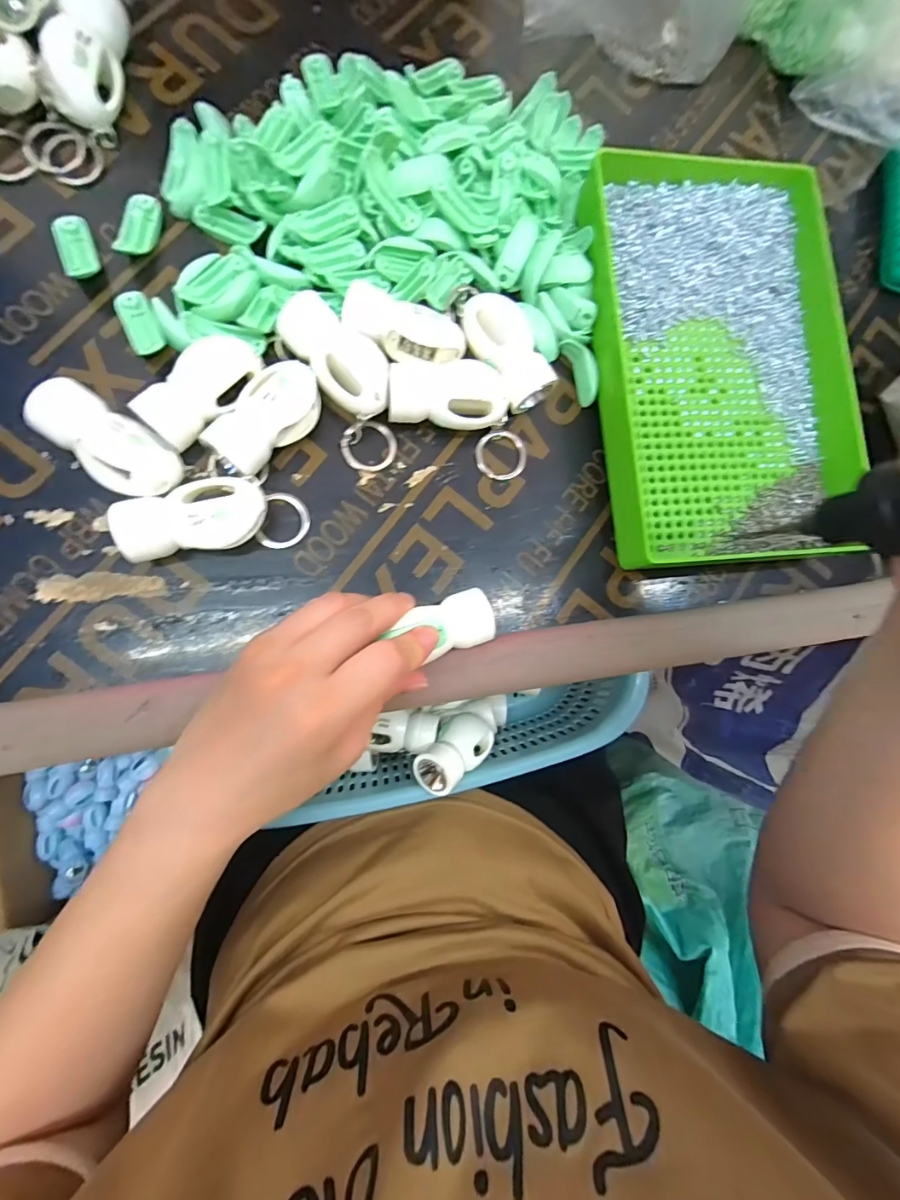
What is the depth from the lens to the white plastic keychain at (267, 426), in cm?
25.2
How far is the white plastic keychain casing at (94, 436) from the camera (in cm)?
23.7
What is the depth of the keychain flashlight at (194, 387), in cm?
24.7
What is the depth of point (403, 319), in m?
0.26
